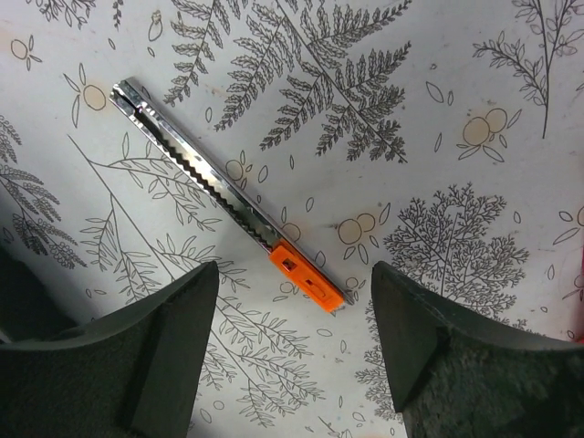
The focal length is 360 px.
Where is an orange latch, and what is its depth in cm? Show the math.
Pixel: (297, 268)
Endpoints: (298, 285), (314, 268)
Span in the image = √((314 - 298)² + (285 - 268)²) = 23 px
True span ≈ 1.0 cm
Depth = focal length · true span / span in the image = 360 · 1.0 / 23 = 15.7 cm
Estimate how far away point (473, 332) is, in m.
0.073
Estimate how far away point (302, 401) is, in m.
0.185
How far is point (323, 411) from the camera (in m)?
0.187
